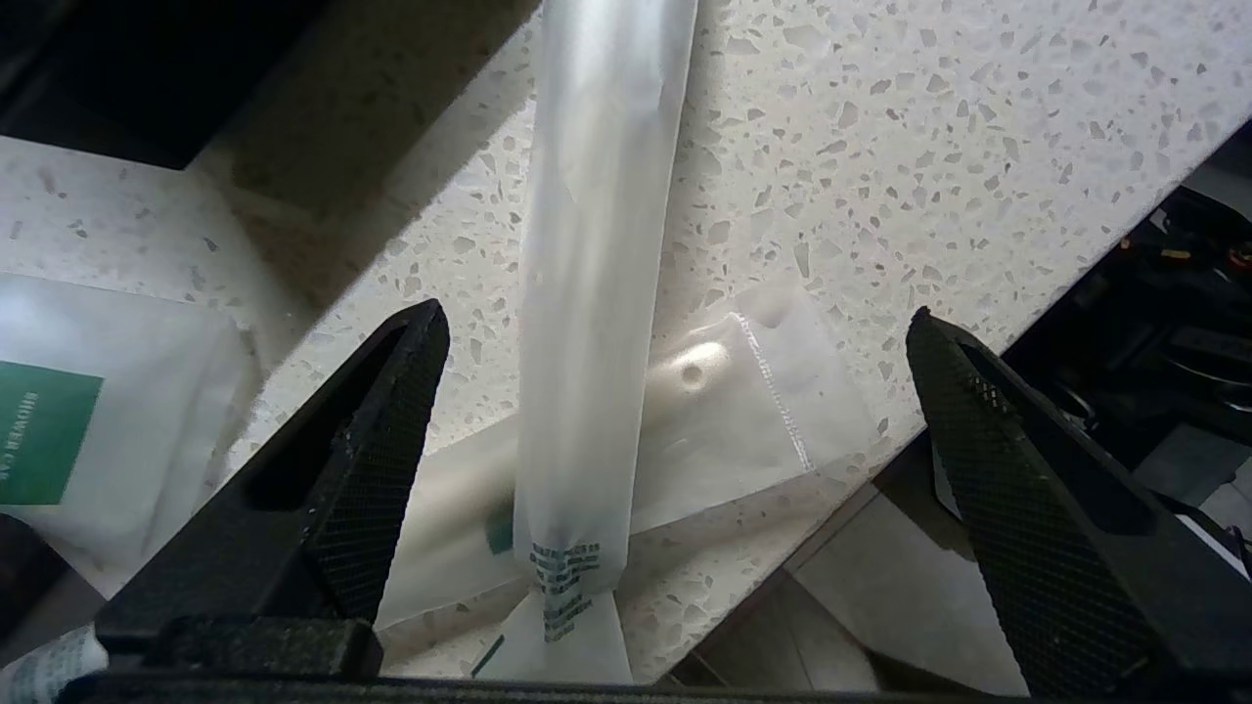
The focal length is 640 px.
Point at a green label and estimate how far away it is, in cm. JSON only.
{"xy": [59, 431], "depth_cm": 13.5}
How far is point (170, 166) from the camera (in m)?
0.143
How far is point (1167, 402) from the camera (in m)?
0.719
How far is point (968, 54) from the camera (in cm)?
14.1
